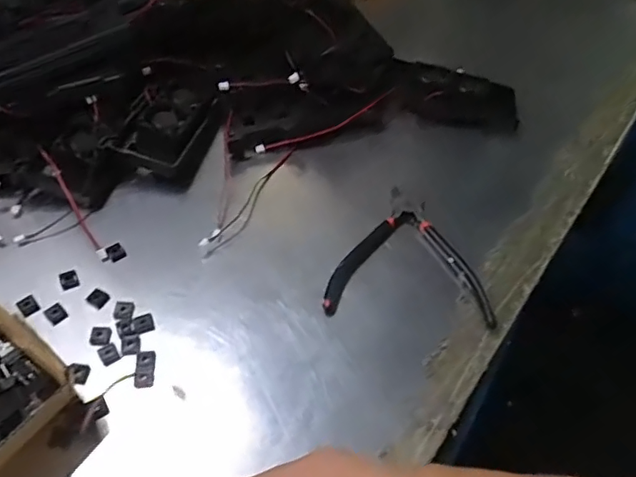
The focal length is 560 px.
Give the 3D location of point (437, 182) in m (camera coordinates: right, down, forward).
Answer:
(0.109, -0.051, 0.514)

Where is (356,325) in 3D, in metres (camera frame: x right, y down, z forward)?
(0.029, 0.067, 0.435)

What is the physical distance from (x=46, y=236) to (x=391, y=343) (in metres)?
0.295

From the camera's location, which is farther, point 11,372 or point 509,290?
point 509,290

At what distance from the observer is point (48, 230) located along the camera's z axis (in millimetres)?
470

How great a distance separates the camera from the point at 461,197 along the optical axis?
0.509 meters

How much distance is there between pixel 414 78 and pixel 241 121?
0.188 m

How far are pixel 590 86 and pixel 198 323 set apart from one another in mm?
610

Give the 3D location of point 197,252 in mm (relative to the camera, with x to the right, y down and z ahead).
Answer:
(-99, 11, 464)

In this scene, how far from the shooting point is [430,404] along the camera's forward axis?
0.398 metres

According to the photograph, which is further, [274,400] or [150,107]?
[150,107]

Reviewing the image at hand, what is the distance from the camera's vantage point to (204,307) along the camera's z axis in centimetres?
43.7

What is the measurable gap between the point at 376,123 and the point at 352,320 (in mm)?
214

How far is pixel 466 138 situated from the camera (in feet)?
1.745

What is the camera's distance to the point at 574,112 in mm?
792

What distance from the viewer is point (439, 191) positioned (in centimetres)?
51.2

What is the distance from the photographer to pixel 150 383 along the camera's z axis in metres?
0.397

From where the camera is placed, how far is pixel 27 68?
502mm

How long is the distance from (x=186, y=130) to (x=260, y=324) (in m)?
0.213

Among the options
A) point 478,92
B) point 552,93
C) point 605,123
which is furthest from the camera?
point 552,93

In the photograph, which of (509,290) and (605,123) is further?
(605,123)

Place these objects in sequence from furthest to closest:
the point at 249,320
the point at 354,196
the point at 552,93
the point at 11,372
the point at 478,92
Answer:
1. the point at 552,93
2. the point at 478,92
3. the point at 354,196
4. the point at 249,320
5. the point at 11,372

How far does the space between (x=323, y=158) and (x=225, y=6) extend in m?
0.204
